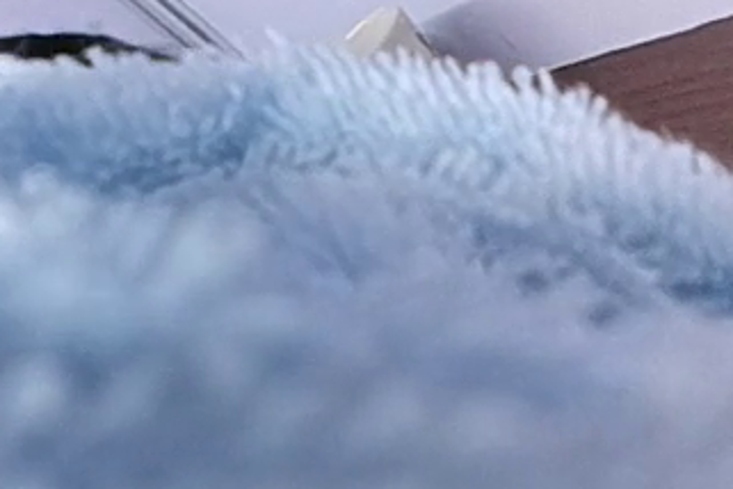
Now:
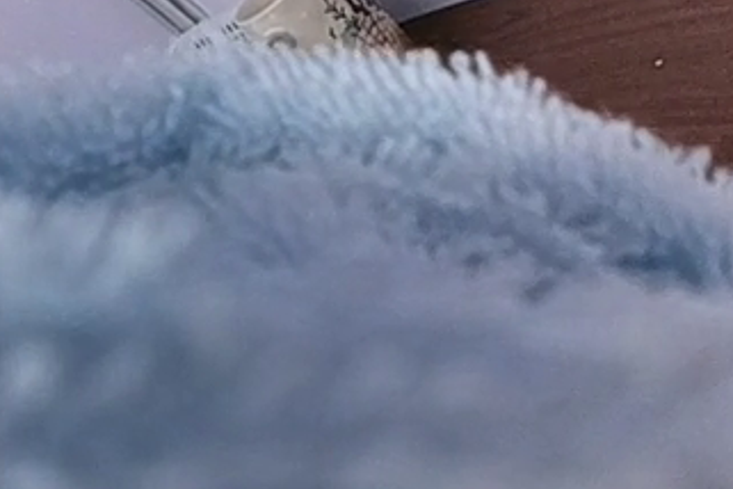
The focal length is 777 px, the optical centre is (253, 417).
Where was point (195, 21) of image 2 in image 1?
hidden
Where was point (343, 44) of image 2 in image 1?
hidden
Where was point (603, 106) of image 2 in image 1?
hidden
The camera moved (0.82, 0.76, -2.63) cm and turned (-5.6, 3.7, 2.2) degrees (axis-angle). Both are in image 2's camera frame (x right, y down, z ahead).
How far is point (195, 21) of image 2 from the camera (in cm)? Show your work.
Match in image 1: hidden, so can't triangulate
Depth: about 78.7 cm
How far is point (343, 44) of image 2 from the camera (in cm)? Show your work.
Match in image 1: hidden, so can't triangulate
Depth: about 50.4 cm
